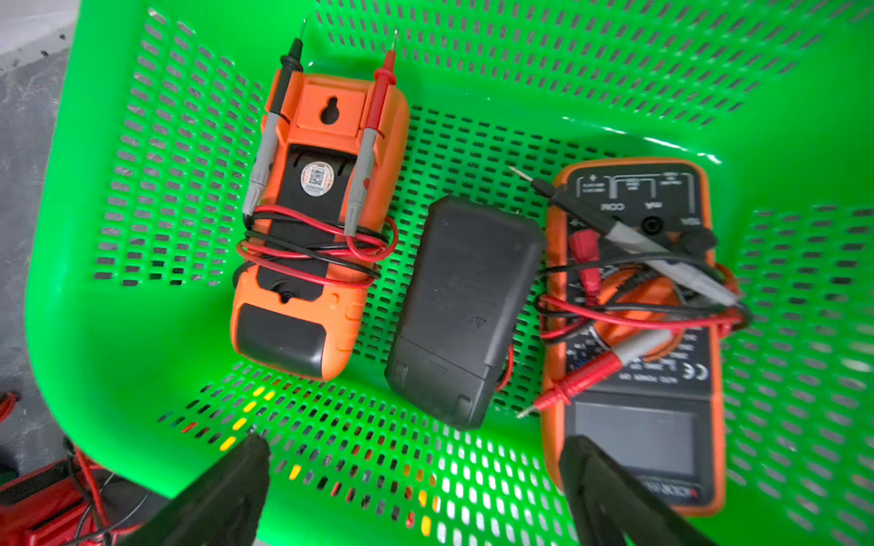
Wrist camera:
In terms of the image's left and right, which way does the black multimeter at (x=458, y=306) go to reach the orange multimeter at (x=322, y=226)? Format: JSON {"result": "left"}
Measured from the camera's view, what's the offset of the black multimeter at (x=458, y=306) from the orange-edged multimeter at (x=633, y=331) in left/right, up/down and forward/back? Give it in millimeters. Positive means right and down and forward. Format: JSON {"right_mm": -86, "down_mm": -10, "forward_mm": 16}
Horizontally, relative to the green basket at (x=118, y=331), is the orange multimeter at (x=322, y=226) left or right in the picture? Format: JSON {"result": "right"}
To get the green basket at (x=118, y=331) onto the orange multimeter at (x=322, y=226), is the required image direction down or up? Format: JSON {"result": "up"}
Does the black multimeter at (x=458, y=306) measure wider than 88 mm? Format: JSON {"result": false}
